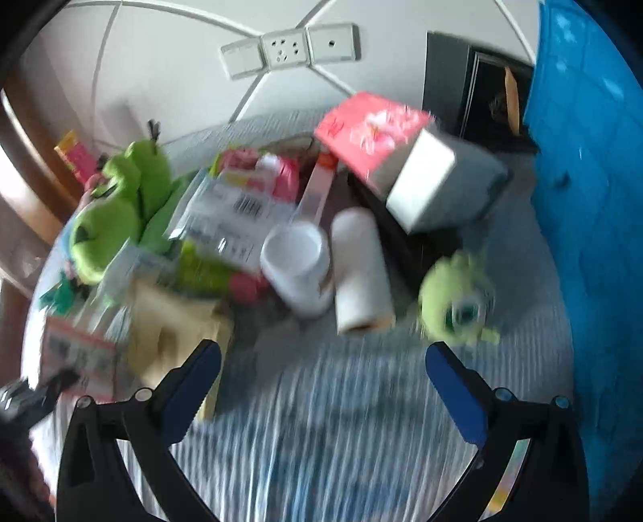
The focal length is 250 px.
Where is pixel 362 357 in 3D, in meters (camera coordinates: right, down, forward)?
(0.034, 0.070, 0.192)

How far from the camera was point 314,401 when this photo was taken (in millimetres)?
180

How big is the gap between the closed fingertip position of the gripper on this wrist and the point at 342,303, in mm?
54

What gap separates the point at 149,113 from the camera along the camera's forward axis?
38.9 centimetres

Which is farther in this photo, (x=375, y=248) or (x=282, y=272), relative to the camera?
(x=375, y=248)

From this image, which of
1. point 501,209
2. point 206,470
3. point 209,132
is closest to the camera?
point 206,470

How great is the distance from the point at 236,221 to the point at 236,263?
0.035 m

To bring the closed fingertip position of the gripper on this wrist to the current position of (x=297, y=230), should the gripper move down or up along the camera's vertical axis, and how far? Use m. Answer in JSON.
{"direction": "up", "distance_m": 0.064}

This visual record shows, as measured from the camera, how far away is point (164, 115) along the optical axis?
0.407 metres

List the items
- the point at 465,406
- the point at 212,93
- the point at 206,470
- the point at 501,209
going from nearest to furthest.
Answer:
the point at 465,406, the point at 206,470, the point at 501,209, the point at 212,93

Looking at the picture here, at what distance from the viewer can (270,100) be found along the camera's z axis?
0.418 meters

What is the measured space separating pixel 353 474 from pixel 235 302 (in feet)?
0.619

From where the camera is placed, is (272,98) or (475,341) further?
(272,98)

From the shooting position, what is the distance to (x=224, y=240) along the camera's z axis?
0.636 ft

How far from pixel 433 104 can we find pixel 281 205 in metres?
0.317

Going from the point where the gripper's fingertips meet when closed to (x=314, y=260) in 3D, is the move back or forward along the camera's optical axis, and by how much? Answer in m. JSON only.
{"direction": "forward", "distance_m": 0.026}

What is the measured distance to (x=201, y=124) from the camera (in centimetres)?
44.9

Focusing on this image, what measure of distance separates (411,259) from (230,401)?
7.87 inches

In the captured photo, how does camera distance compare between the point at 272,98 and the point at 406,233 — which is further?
the point at 272,98

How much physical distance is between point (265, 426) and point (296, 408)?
1.24 inches

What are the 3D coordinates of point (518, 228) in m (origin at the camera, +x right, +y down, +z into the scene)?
(0.239, -0.053, 0.227)

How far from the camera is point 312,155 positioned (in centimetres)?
25.8

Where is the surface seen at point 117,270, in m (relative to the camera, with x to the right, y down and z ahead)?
(-0.171, -0.001, 0.156)

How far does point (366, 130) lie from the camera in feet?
0.642

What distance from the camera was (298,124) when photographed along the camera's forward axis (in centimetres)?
38.7

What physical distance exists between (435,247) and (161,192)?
335mm

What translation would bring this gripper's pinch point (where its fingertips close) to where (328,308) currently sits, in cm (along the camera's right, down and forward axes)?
(0.6, -0.5, 8.5)
